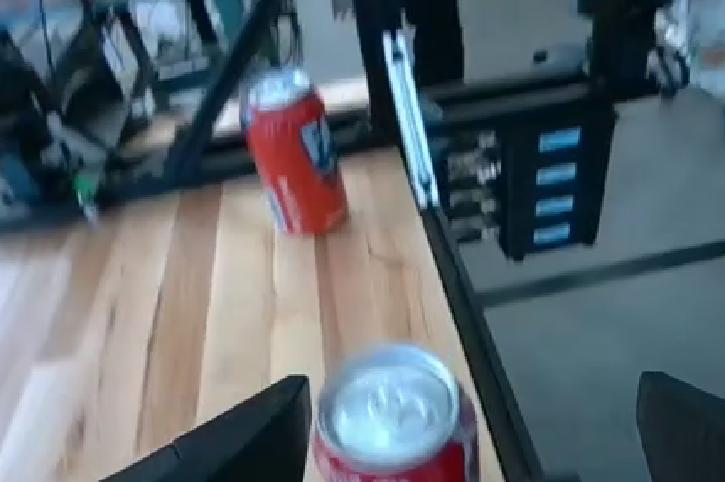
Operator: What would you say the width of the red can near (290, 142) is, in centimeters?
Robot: I'd put it at 6.2 cm.
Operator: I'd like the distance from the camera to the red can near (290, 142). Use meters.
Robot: About 0.413 m from the camera.
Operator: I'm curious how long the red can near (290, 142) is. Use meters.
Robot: around 0.129 m
